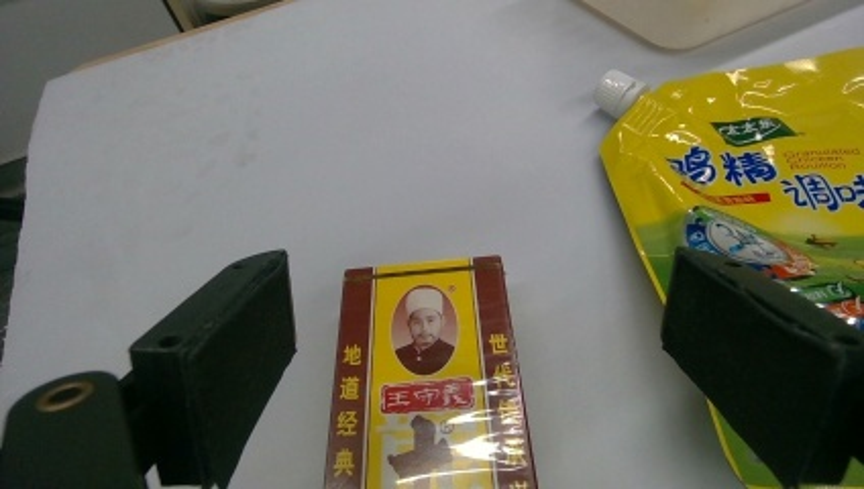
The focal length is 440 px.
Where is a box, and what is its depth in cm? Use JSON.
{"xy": [426, 416], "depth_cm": 12.9}
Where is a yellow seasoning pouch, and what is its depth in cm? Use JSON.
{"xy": [732, 147], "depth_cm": 20.4}
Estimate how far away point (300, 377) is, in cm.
16.5
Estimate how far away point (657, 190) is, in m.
0.180
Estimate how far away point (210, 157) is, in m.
0.252
